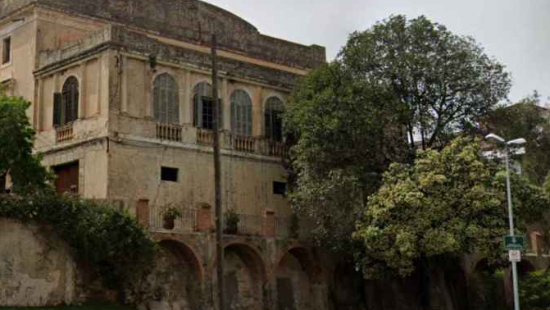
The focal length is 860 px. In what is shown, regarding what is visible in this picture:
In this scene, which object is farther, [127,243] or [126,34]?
[126,34]

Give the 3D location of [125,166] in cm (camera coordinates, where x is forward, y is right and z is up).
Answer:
(3387, -590, -47)

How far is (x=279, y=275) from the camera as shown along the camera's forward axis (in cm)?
3663

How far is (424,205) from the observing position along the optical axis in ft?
105

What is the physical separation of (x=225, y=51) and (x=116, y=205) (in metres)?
15.2

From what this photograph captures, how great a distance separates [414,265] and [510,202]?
11.4 metres

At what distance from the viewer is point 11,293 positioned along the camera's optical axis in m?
27.4

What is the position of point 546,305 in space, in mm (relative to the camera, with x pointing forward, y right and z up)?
(43329, 13712, -7601)

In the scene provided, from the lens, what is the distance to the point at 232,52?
43552mm

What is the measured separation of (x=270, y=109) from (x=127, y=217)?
12128 mm

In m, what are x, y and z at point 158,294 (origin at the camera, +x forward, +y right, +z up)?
(31.83, -4.32, -5.19)

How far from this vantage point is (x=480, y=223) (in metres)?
32.3

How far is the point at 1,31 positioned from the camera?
39.9 meters

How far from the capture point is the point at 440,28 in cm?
3738

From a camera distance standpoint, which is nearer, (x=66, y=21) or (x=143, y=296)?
(x=143, y=296)

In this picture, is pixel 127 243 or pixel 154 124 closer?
pixel 127 243

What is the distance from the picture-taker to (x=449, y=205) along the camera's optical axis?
32181 millimetres

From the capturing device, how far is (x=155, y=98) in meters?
35.7

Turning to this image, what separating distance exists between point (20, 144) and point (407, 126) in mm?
15959

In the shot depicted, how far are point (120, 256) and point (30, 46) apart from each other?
1308cm

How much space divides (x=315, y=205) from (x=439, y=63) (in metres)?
8.39
